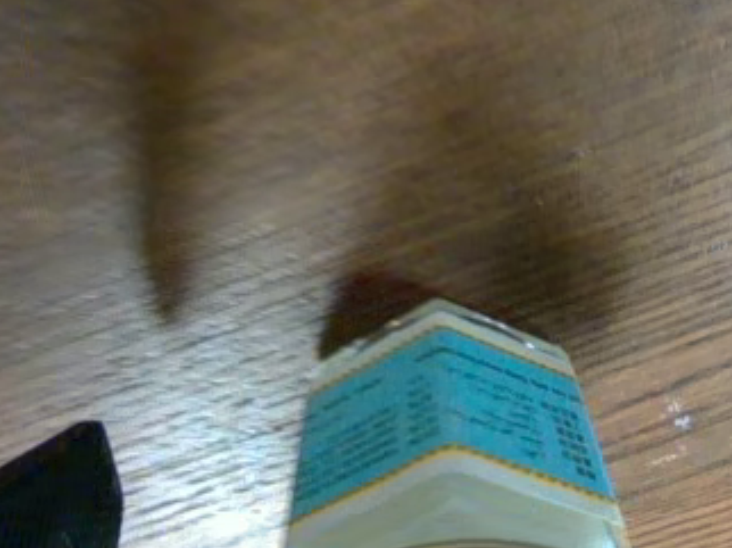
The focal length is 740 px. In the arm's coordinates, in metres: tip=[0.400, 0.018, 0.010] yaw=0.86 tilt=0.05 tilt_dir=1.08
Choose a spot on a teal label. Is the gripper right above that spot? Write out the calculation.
Teal label: pixel (448, 396)
Going straight down, the gripper lands at: (448, 367)
Gap right in the picture ≈ 0.000 m
Gap up in the picture ≈ 0.014 m, ignoring height (the point only appears below the landing spot because of the viewpoint)
Picture right, in the arm's axes = (cos(yaw), sin(yaw)) = (cos(0.86), sin(0.86)) = (0.652, 0.758)
Picture up, in the arm's axes = (-sin(yaw), cos(yaw)) = (-0.758, 0.652)
Move = gap right × picture right + gap up × picture up = 0.000 × (0.652, 0.758) + 0.014 × (-0.758, 0.652) = (-0.011, 0.009) m
Goal = tip + move = (0.400, 0.018) + (-0.011, 0.009) = (0.389, 0.027) m
Distance to move = √((-0.011)² + 0.009²) = 0.014 m
Lined up (within 0.02 m)? 0.014 < 0.02, so yes
